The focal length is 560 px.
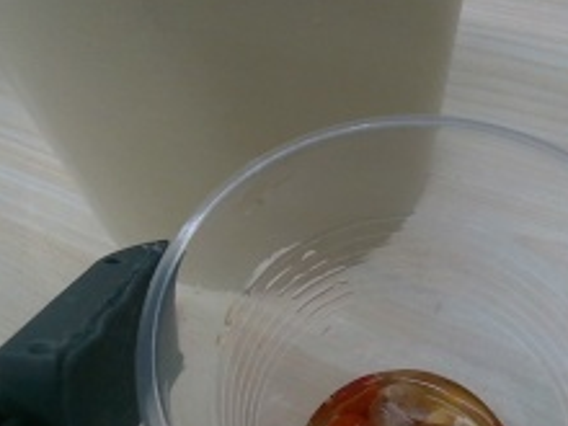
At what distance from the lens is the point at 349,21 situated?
0.119 m

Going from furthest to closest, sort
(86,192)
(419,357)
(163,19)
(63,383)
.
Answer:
1. (86,192)
2. (419,357)
3. (163,19)
4. (63,383)

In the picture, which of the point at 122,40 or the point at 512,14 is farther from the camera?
the point at 512,14

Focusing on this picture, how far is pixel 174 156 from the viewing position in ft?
0.470

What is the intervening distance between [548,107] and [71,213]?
196 mm

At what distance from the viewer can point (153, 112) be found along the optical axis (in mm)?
132

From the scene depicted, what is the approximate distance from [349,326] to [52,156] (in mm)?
156

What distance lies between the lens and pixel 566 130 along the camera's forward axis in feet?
0.706

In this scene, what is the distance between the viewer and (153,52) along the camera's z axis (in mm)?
118

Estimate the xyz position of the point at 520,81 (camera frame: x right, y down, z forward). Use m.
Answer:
(0.104, -0.058, 0.239)

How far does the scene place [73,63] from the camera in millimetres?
124

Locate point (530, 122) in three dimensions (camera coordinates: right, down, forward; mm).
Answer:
(101, -37, 221)

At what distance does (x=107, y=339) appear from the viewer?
0.073 meters

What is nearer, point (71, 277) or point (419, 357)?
point (419, 357)

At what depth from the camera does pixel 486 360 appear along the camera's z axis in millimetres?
144

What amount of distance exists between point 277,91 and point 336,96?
15 millimetres

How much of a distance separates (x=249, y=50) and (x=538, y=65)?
0.582 feet
